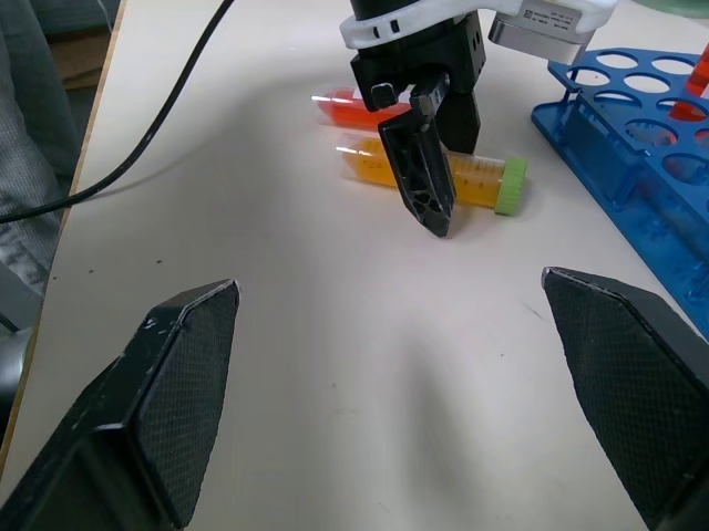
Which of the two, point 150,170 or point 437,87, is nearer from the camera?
point 437,87

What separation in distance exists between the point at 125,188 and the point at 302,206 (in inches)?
4.54

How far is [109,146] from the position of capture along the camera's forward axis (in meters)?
0.309

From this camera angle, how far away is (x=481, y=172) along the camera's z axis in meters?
0.255

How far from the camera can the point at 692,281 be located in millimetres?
218

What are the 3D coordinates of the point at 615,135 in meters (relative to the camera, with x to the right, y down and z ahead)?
(0.152, -0.074, 0.248)

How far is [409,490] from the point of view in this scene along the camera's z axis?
16.1 cm

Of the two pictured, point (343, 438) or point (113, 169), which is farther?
point (113, 169)

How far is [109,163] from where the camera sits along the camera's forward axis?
295 millimetres

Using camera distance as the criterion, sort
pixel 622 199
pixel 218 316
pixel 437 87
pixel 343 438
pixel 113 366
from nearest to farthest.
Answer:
pixel 113 366 < pixel 218 316 < pixel 343 438 < pixel 437 87 < pixel 622 199

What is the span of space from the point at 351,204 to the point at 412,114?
0.076m

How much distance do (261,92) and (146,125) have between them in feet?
0.302

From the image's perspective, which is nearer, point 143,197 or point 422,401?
point 422,401

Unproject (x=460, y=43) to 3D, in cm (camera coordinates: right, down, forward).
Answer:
(5.3, -10.4, 20.5)

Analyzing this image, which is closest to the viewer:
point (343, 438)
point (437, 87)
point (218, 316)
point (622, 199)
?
point (218, 316)

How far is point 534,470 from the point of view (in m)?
0.164

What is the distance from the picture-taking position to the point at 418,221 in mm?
255

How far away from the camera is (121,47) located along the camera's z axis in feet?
1.377

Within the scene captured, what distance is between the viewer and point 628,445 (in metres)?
0.072

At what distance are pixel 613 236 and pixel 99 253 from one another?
0.959ft

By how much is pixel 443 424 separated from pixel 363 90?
0.164 meters

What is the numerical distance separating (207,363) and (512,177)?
8.55 inches

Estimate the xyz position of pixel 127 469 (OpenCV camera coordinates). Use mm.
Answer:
(-29, 27, 57)
